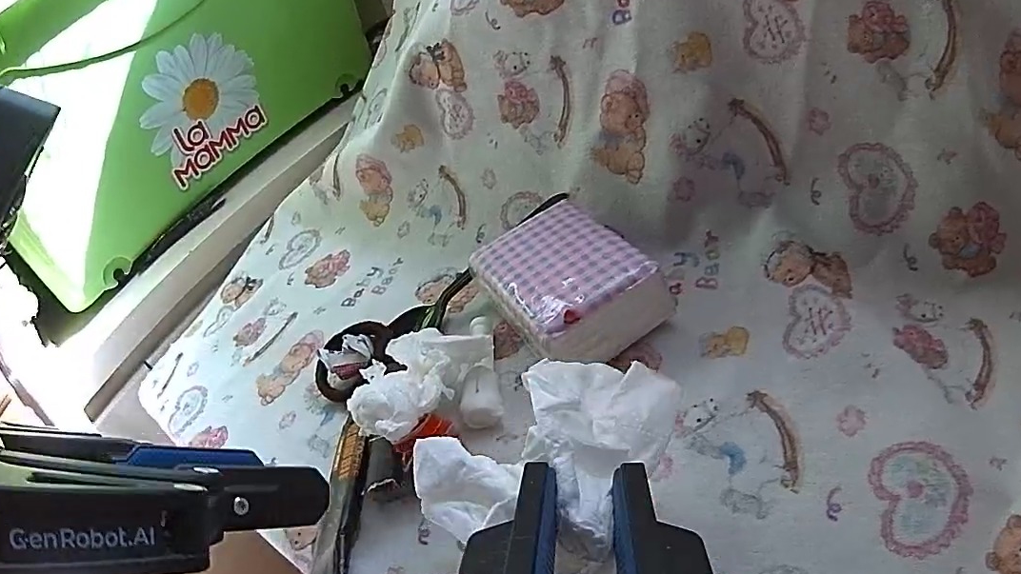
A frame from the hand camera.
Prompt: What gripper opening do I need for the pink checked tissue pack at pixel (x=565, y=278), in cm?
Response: around 5.3 cm

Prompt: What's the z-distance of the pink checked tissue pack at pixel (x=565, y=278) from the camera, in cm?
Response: around 21.3 cm

